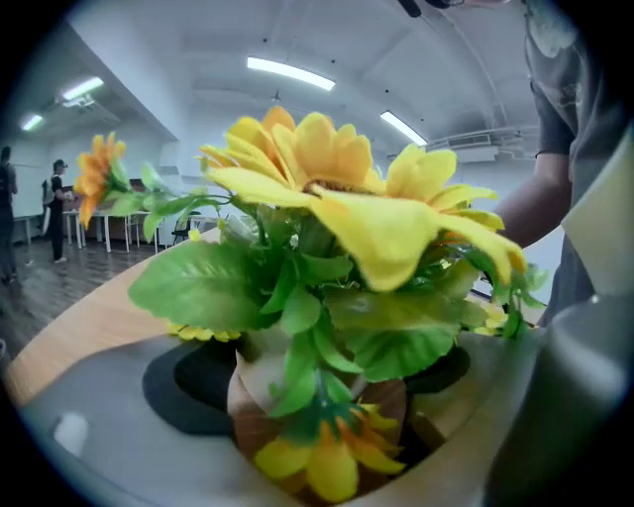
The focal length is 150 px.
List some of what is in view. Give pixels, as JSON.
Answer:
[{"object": "brown pot", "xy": [259, 422]}]

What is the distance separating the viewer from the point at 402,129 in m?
2.044

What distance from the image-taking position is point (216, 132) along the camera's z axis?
6.976 feet

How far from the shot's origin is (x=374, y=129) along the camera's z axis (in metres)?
2.809

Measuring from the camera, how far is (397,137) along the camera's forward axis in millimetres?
2886

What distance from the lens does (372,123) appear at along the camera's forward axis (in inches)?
103.79
